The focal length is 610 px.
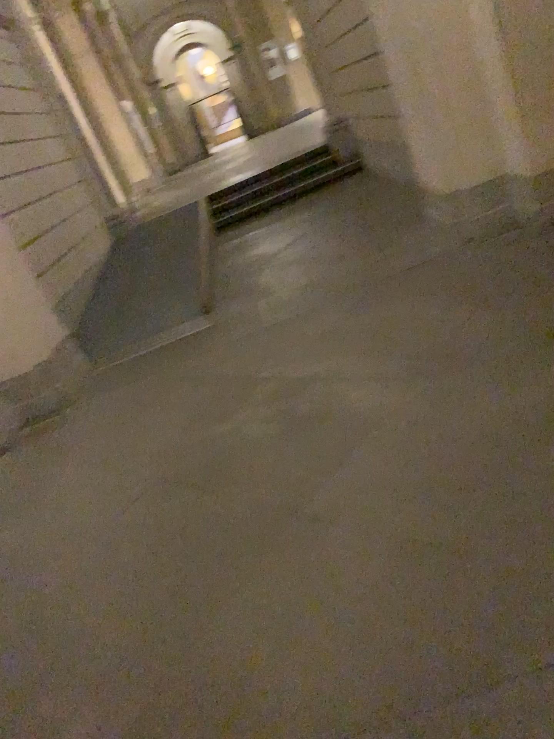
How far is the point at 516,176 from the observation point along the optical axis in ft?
11.1

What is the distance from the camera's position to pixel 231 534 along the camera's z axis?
2.09 metres

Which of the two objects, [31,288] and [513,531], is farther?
[31,288]

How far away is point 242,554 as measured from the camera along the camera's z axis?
1.98 metres

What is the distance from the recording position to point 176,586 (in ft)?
6.45

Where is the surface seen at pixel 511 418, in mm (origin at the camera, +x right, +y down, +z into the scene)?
(797, 193, 2074)

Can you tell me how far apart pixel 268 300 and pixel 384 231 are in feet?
3.62

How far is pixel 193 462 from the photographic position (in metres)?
2.67

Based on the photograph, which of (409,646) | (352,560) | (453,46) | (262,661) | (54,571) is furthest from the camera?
(453,46)

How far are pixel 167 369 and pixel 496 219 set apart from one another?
7.26ft

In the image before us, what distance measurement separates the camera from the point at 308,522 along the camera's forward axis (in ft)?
6.55

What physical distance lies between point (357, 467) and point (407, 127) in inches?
97.1

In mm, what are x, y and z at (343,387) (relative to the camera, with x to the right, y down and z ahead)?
(306, 114, 2756)

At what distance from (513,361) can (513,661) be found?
1.32m

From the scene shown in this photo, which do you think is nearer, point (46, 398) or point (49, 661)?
point (49, 661)

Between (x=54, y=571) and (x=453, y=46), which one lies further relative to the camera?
(x=453, y=46)

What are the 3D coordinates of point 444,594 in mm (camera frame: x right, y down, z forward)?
(427, 588, 1546)

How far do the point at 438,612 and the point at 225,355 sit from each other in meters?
2.43

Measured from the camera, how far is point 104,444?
3211 mm

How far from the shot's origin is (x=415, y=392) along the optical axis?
246 centimetres

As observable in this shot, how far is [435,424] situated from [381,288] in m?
1.62

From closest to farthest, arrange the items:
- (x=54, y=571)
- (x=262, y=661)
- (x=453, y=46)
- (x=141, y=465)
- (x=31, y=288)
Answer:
1. (x=262, y=661)
2. (x=54, y=571)
3. (x=141, y=465)
4. (x=453, y=46)
5. (x=31, y=288)

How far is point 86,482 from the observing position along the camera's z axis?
2.90 m
